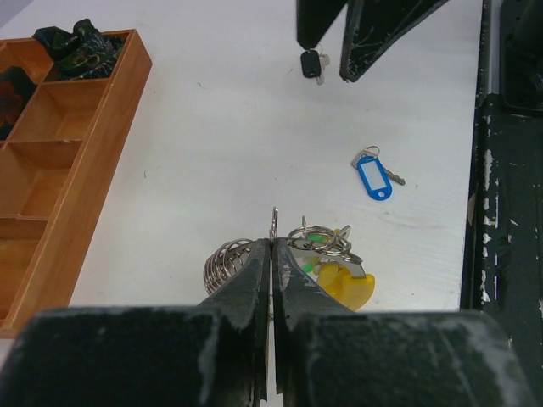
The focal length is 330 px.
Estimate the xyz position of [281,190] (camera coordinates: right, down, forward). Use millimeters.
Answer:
(4, -12, 313)

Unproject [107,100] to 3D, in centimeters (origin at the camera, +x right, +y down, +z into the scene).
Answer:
(-17.4, -10.5, 33.7)

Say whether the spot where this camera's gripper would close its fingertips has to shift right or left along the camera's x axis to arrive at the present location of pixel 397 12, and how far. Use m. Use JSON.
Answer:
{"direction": "right", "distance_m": 0.060}

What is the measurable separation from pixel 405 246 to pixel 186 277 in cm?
18.5

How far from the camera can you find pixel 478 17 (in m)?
0.414

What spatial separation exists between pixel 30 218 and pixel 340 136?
0.288 meters

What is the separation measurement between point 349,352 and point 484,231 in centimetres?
29.0

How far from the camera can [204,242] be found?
29.4 cm

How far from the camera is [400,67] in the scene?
15.03 inches

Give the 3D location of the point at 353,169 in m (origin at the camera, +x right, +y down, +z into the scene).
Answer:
(0.073, -0.032, 0.316)

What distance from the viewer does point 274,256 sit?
120 mm

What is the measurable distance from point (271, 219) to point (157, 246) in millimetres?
106

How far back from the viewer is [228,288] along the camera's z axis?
9.0cm

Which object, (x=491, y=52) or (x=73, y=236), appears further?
(x=491, y=52)

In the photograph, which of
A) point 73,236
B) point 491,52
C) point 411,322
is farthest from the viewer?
point 491,52

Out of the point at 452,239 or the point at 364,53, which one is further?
the point at 452,239

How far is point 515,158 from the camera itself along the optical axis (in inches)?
11.79

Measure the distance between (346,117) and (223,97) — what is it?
0.145 meters

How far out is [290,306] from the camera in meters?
0.076

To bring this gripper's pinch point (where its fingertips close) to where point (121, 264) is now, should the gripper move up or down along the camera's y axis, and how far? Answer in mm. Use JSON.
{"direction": "down", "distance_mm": 36}

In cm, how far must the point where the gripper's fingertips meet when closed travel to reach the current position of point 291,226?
14.4

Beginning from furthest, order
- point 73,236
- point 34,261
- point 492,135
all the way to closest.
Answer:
point 492,135, point 73,236, point 34,261

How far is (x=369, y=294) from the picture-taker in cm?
17.8

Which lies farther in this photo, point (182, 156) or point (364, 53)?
point (182, 156)

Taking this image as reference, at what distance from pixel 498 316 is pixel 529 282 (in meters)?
0.038

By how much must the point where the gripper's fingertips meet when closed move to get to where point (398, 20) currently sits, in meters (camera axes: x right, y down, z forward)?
(0.061, -0.107, 0.009)

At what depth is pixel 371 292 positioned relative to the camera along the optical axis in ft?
0.577
